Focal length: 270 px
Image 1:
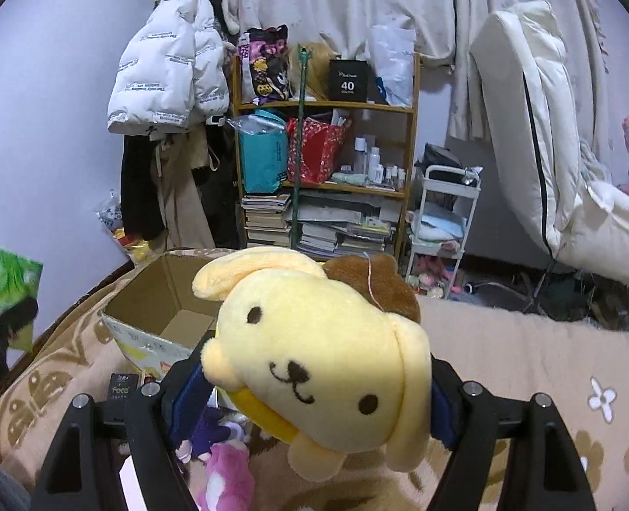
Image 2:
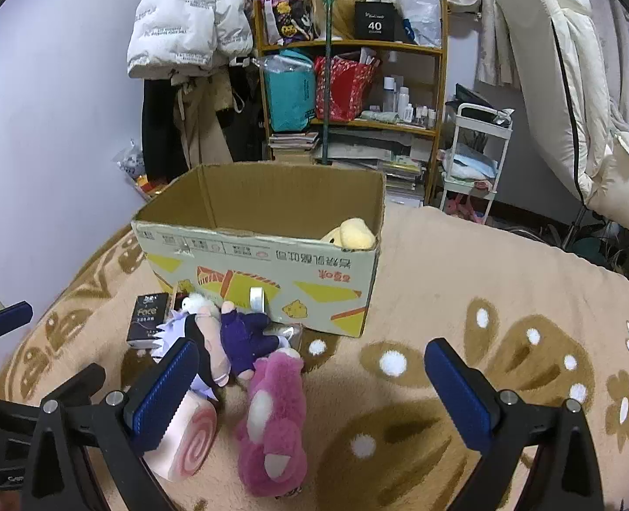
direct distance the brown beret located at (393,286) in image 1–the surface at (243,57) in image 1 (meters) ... 1.076
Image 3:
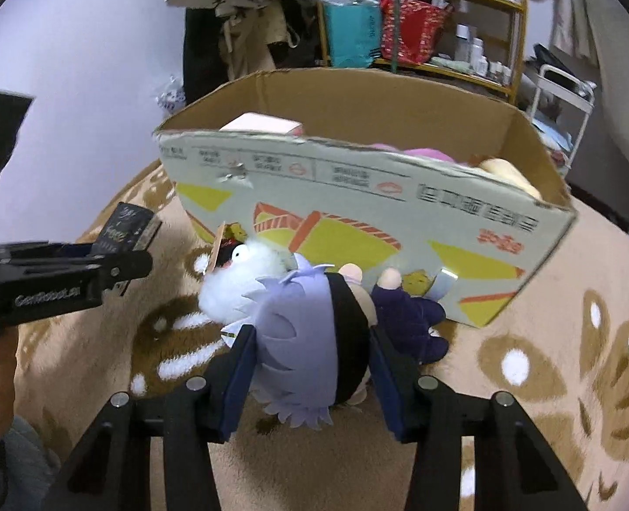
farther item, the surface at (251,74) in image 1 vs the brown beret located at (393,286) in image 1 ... surface at (251,74) in image 1
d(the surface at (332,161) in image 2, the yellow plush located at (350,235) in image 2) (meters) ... 0.917
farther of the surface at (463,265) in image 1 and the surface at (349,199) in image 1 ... surface at (463,265) in image 1
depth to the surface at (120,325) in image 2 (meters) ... 0.268
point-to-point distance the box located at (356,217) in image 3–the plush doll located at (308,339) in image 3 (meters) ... 0.063
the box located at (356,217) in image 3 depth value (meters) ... 0.131
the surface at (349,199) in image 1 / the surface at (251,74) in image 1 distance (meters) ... 0.642
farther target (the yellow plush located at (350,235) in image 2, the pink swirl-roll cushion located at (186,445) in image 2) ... yellow plush
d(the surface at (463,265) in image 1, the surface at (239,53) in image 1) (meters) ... 1.459
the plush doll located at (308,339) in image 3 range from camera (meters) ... 0.105
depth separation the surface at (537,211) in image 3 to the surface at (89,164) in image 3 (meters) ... 0.654
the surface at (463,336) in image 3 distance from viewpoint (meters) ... 0.160
